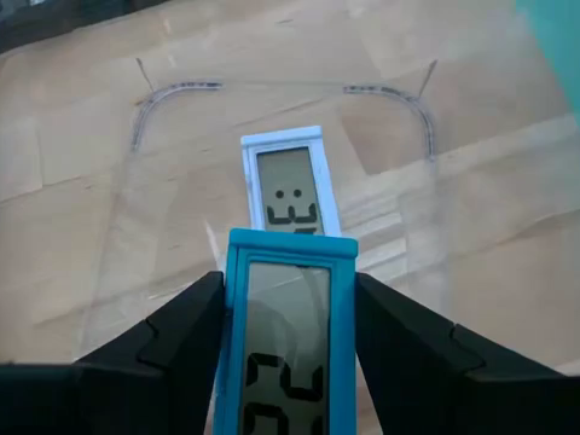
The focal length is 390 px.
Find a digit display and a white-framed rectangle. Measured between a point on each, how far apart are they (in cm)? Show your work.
Digit display: pixel (284, 399), depth ≈ 8.8 cm
White-framed rectangle: pixel (297, 138), depth ≈ 16.6 cm
Gap in the image plane ≈ 7.7 cm
Depth gap = 16.6 − 8.8 = 7.8 cm
Distance = √(gap in the image plane² + depth gap²) = √(7.7² + 7.8²) = 11.0 cm
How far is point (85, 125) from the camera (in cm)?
20.4
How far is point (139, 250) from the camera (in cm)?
17.5
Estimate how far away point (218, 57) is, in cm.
21.0
